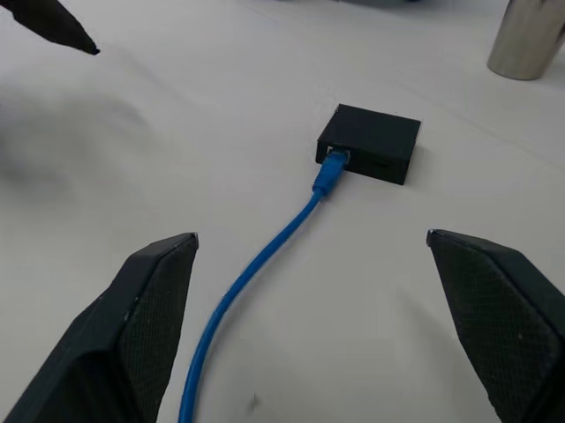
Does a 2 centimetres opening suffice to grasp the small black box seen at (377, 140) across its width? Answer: no
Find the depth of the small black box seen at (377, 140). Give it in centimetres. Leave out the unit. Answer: 21.2
